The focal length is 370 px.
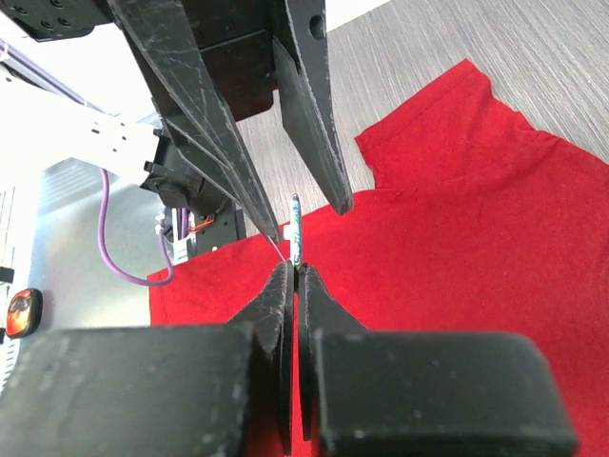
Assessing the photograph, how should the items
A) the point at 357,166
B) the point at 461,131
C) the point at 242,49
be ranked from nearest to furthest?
the point at 242,49 < the point at 461,131 < the point at 357,166

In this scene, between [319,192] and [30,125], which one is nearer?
[30,125]

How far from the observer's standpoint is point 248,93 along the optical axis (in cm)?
20.0

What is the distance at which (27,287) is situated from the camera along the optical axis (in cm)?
68.6

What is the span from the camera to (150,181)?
45.1cm

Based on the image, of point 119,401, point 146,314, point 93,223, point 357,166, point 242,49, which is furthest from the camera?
point 93,223

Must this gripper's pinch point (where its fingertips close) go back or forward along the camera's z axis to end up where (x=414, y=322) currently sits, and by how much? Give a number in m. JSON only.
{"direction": "forward", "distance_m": 0.266}

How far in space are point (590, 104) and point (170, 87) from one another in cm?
48.4

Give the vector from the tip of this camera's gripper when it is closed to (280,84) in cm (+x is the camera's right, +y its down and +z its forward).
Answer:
(-1.0, -9.0, 3.7)

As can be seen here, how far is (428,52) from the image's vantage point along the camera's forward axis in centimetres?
53.3

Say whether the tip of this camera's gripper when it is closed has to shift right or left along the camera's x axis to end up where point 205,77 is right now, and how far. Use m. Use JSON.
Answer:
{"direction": "left", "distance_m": 0.037}

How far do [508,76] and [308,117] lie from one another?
1.409 ft

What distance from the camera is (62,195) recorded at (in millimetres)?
745

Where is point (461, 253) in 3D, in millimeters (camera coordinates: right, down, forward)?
(177, 29, 422)

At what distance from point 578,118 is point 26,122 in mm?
602

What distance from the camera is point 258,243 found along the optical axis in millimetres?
526

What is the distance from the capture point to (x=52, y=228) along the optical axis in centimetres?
72.0

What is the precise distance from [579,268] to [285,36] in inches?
14.91

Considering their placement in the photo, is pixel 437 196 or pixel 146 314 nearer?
pixel 437 196

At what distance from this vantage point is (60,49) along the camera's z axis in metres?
0.629

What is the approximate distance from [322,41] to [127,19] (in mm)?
75

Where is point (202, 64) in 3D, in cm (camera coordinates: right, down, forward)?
(-4.0, -6.4, 14.4)

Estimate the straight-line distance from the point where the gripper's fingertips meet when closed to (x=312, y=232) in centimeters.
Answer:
35.2

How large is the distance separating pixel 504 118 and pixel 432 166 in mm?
103

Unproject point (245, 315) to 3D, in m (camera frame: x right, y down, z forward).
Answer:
(-0.015, 0.021, 0.090)

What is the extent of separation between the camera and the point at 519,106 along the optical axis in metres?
0.457

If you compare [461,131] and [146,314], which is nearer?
[461,131]
